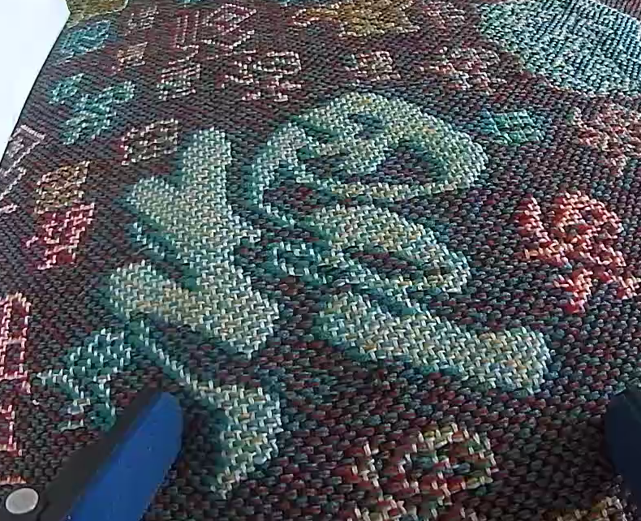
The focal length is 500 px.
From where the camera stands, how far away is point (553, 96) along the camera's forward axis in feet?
0.559

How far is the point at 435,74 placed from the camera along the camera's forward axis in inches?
7.21

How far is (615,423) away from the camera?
95 mm

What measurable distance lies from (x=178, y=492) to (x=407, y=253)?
0.284ft

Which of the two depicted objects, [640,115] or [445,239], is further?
[640,115]

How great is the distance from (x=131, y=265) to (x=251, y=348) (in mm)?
49

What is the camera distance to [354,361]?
4.74 inches

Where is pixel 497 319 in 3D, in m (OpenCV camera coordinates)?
(0.045, 0.015, 0.122)

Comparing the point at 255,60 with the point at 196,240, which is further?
the point at 255,60

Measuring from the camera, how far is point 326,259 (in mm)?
139

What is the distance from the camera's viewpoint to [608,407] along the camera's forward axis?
10.1 centimetres

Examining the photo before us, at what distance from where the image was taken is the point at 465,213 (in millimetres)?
143

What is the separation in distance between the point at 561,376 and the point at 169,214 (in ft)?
0.406

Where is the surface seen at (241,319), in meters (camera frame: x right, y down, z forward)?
(-0.021, 0.015, 0.131)

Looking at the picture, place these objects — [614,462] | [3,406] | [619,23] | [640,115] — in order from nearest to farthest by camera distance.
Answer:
[614,462]
[3,406]
[640,115]
[619,23]

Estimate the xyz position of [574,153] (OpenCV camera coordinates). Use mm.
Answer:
(86, -37, 152)

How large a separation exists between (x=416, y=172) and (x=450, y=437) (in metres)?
0.083

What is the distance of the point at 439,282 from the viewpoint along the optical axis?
0.130 metres

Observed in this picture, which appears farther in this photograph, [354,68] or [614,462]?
[354,68]

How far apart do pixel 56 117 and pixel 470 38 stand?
7.47 inches

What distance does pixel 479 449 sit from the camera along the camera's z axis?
4.09 inches

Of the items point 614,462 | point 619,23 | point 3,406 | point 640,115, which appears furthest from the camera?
point 619,23

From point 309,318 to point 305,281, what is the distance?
11mm
